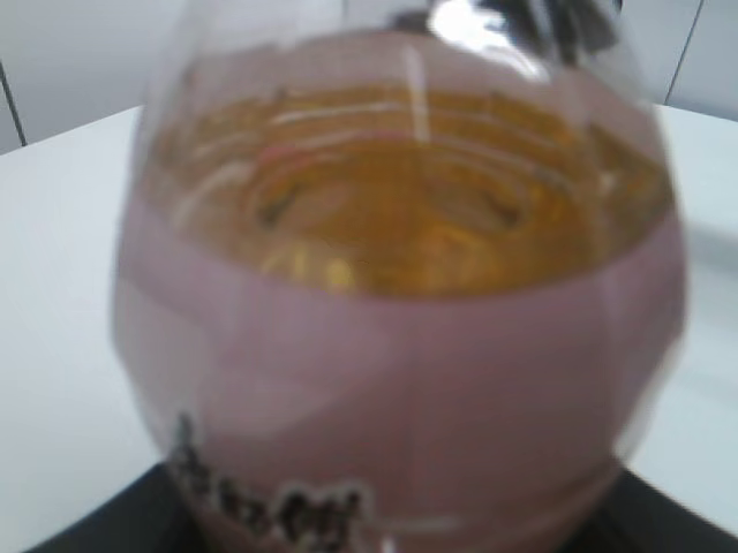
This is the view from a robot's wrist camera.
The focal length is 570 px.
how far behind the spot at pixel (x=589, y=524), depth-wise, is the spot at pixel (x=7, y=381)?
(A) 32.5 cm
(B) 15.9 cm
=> (B)
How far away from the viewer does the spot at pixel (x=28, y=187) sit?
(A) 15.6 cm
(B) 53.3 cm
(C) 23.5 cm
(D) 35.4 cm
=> (D)
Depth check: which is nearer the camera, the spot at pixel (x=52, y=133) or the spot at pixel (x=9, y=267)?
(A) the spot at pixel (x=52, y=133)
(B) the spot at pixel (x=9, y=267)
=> (B)
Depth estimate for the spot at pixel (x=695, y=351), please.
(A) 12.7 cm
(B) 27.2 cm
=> (B)
